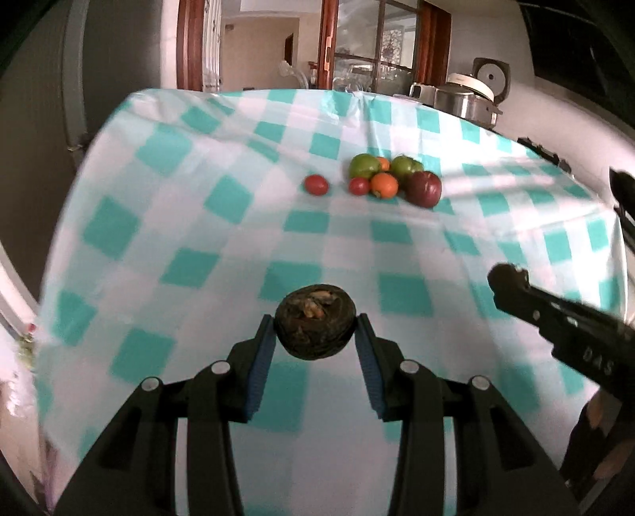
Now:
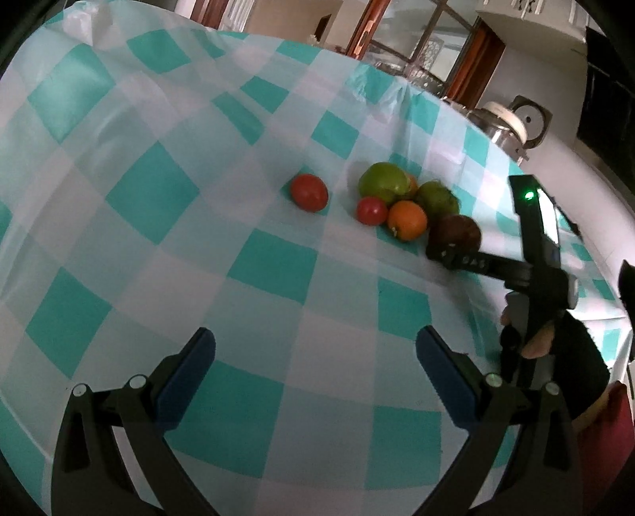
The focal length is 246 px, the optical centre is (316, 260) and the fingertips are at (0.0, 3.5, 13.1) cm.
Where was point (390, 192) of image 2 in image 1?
[368, 171]
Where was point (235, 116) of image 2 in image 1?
[261, 150]
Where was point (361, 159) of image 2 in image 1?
[346, 156]
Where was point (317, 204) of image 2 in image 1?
[323, 190]
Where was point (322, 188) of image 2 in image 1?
[324, 180]
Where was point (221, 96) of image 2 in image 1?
[246, 139]
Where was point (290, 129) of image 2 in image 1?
[294, 150]
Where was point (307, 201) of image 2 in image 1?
[316, 190]
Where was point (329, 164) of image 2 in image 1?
[325, 165]
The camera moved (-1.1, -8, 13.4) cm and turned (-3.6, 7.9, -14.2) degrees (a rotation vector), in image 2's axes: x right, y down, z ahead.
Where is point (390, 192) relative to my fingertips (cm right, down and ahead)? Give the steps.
In image 1: (368, 171)
Lens distortion: too large to triangulate
Estimated depth ~ 25.5 cm
Right of the camera ~ 8.2 cm
Down from the camera ~ -7.6 cm
Offset = (right, down, depth) - fingertips = (8.2, -7.6, 25.5) - (0.0, 3.5, 13.1) = (8.2, -11.1, 12.4) cm
Between the fingers? no
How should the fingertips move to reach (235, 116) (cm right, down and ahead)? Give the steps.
In image 1: (261, 150)
Lens distortion: too large to triangulate
Estimated depth ~ 17.7 cm
Right of the camera ~ -7.0 cm
Down from the camera ~ -12.5 cm
Offset = (right, down, depth) - fingertips = (-7.0, -12.5, 17.7) - (0.0, 3.5, 13.1) = (-7.0, -16.0, 4.6) cm
Between the fingers? no
